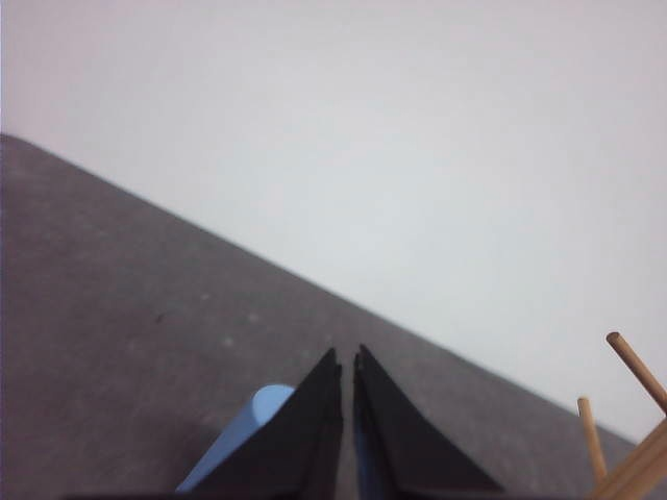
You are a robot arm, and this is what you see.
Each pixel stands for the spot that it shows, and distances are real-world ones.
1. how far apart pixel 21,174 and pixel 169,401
40.3 cm
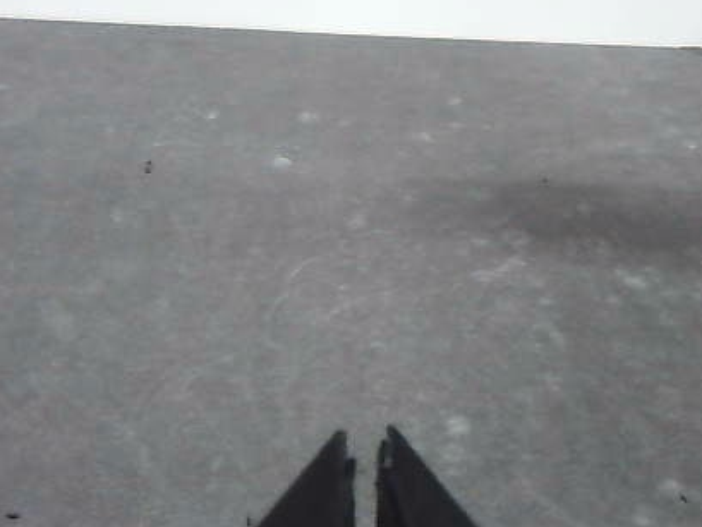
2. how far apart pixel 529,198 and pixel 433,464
22.3 cm
